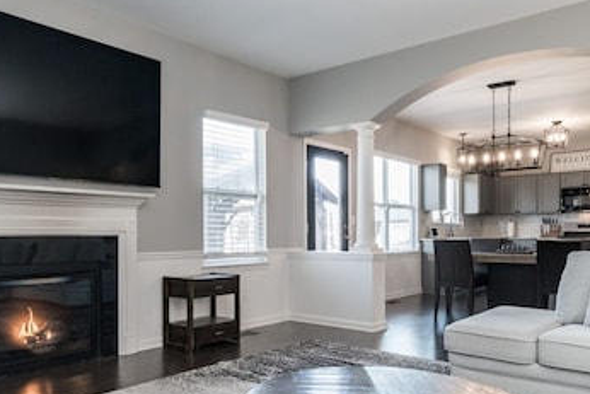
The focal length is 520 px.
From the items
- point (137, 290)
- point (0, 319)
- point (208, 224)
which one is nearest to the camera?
point (0, 319)

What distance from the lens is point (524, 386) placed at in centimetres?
290

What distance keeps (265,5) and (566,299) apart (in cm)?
298

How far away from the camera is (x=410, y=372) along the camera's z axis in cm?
209

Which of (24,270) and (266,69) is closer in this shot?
(24,270)

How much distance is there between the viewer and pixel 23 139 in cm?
358

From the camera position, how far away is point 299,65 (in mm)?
5588

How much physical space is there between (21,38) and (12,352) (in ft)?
7.21

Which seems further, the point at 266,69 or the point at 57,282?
the point at 266,69

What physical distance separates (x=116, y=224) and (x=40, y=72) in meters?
1.27

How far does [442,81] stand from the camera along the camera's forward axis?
16.4 ft

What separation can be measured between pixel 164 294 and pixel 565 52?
151 inches

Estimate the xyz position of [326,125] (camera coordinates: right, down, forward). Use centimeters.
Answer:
(32, -76, 573)

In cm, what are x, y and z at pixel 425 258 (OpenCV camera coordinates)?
(212, 103, 862)

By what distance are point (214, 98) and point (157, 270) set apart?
1791 mm

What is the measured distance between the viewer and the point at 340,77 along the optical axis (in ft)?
18.4

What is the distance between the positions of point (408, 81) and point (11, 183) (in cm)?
354

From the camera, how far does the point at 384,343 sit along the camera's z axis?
4617 mm

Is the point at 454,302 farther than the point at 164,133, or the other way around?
the point at 454,302

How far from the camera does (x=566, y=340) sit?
109 inches

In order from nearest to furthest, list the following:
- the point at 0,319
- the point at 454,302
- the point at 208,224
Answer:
1. the point at 0,319
2. the point at 208,224
3. the point at 454,302

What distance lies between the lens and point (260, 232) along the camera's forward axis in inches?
221

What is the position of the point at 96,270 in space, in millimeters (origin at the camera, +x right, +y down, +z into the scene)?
(-1595, 591, 4032)
